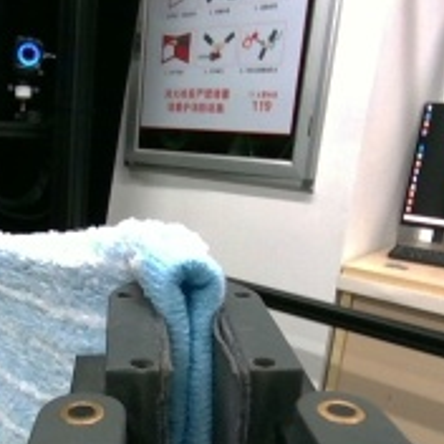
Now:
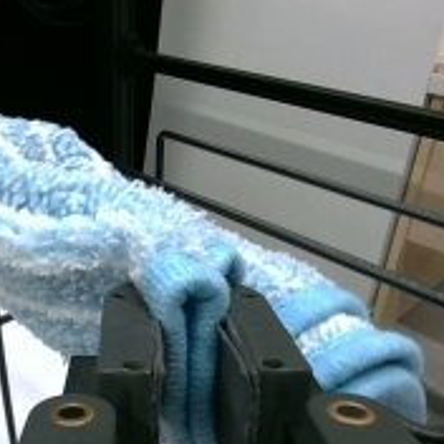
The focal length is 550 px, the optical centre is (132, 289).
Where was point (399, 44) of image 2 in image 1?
[310, 249]
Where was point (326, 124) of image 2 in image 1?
hidden
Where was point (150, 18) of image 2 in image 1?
[98, 215]
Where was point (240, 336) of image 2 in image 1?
on the gripper
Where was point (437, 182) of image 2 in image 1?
[353, 363]
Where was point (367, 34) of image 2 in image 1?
[283, 239]
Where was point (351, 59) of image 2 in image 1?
[272, 258]
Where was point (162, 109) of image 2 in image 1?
hidden
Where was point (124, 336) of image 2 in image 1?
on the gripper
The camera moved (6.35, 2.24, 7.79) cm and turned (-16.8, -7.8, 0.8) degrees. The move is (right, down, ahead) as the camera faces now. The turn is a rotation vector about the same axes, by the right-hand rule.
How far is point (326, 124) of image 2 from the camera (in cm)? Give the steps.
Match in image 1: hidden, so can't triangulate
Depth ≈ 136.2 cm
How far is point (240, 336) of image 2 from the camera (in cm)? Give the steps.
Match in image 1: it moves with the camera, so can't triangulate
Depth ≈ 8.6 cm
